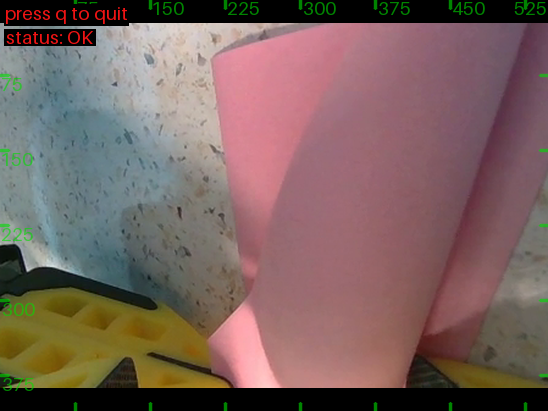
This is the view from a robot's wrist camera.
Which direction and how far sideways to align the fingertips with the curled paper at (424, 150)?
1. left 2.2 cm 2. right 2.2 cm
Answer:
2
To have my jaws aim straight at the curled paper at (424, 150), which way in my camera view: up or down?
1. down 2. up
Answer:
2
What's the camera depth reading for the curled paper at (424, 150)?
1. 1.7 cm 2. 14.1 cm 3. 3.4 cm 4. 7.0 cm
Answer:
4
